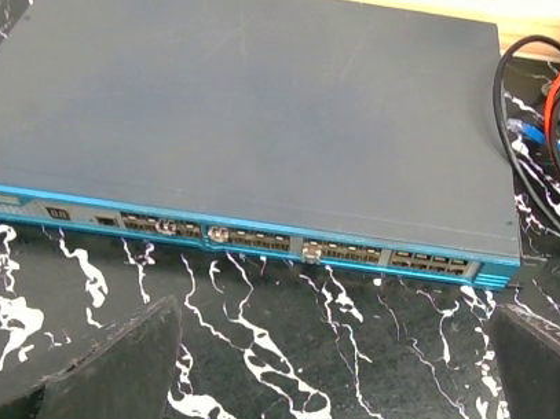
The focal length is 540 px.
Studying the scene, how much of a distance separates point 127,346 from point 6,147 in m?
0.360

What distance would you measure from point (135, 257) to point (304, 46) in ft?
0.799

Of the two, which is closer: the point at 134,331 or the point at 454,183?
the point at 134,331

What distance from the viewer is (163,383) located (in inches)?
5.33

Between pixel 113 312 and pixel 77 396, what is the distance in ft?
1.020

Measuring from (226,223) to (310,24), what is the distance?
241 mm

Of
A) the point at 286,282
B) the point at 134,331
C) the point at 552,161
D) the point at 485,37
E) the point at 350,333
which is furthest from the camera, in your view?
the point at 485,37

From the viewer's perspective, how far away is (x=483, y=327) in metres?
0.380

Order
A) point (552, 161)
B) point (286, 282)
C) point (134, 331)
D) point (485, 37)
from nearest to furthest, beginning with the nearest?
point (134, 331) → point (286, 282) → point (552, 161) → point (485, 37)

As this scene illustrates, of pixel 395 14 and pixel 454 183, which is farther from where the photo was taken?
pixel 395 14

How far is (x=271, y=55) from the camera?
49.4cm

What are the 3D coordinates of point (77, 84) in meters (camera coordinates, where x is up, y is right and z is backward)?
(0.101, -0.163, -0.466)

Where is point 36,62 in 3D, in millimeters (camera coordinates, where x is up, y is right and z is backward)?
(122, -201, -481)

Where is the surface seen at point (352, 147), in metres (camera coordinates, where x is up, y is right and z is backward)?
(0.049, 0.059, -0.428)

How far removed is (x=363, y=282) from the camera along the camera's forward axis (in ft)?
1.324

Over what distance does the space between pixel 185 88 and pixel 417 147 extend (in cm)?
19.9

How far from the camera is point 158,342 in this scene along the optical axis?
13.3 cm

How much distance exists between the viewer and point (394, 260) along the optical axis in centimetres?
39.2

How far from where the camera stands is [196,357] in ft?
1.211

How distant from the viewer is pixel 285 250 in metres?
0.408

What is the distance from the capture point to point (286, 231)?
1.248 feet

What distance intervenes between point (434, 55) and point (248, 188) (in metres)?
0.233

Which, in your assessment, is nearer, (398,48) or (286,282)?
(286,282)
